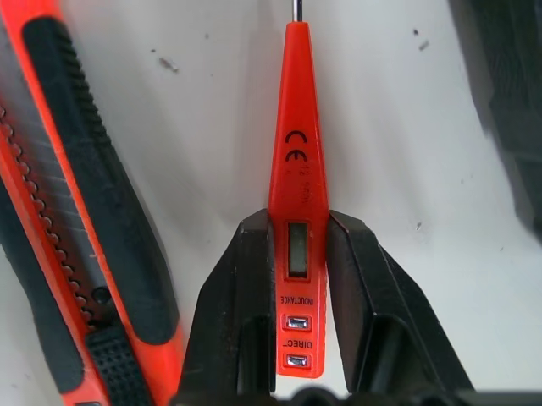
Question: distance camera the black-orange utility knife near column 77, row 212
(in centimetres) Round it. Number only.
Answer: 9

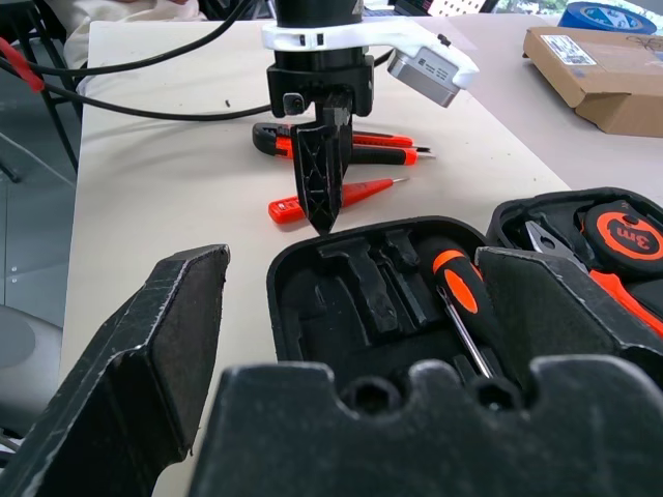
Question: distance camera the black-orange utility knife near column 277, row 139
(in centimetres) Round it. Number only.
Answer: 33

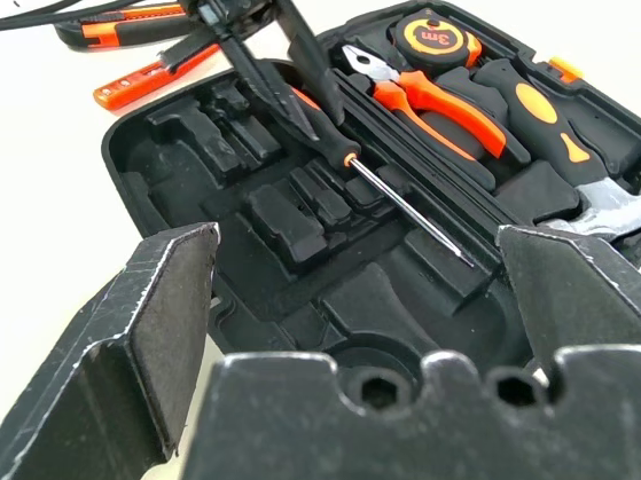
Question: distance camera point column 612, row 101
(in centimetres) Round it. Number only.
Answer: 29

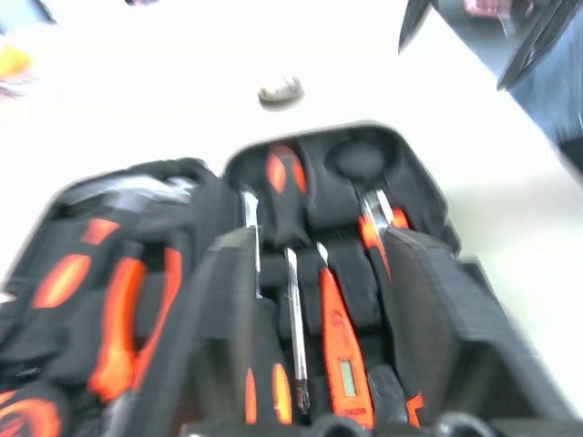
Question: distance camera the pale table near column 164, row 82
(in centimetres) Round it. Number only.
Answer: 40

